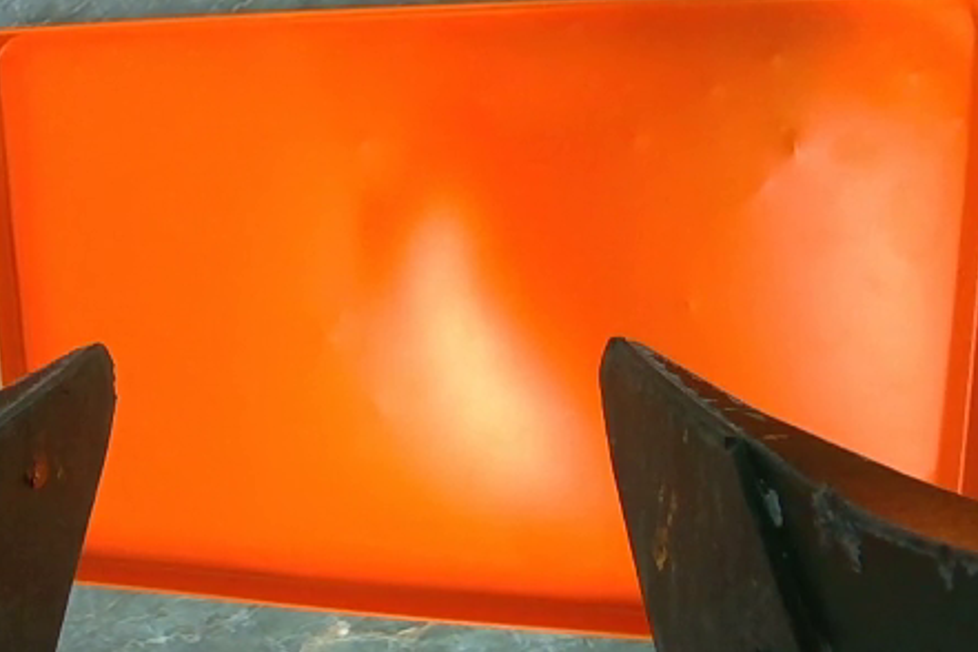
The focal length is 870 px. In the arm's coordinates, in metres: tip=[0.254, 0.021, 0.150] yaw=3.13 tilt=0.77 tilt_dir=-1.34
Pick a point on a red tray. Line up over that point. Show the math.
Red tray: at (355, 242)
Spot straight below the gripper: (459, 253)
Gap right in the image: about -0.034 m
Gap up in the image: about 0.003 m
Image right, in the arm's axes = (cos(yaw), sin(yaw)) = (cos(3.13), sin(3.13)) = (-1.000, 0.012)
Image up, in the arm's axes = (-sin(yaw), cos(yaw)) = (-0.012, -1.000)
Move = gap right * image right + gap up * image up = -0.034 * (-1.000, 0.012) + 0.003 * (-0.012, -1.000) = (0.034, -0.003) m
Goal = tip + move = (0.254, 0.021) + (0.034, -0.003) = (0.288, 0.018) m
Distance to move = sqrt(0.034^2 + (-0.003)^2) = 0.034 m
Lined up to begin with (within 0.02 m)? 0.034 >= 0.02, so no
